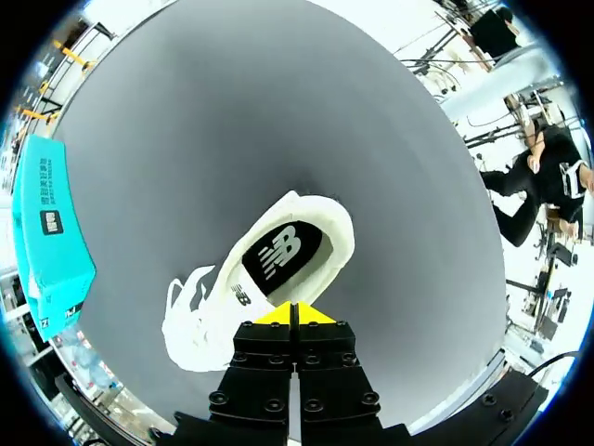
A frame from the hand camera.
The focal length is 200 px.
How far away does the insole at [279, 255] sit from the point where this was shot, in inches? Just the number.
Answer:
7.7
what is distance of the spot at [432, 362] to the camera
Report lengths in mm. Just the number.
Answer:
266
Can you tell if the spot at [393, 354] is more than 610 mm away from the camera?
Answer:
no
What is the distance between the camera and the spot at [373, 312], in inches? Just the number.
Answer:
9.7
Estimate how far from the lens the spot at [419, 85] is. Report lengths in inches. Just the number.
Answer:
9.1
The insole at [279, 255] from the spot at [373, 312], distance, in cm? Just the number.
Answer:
16.6
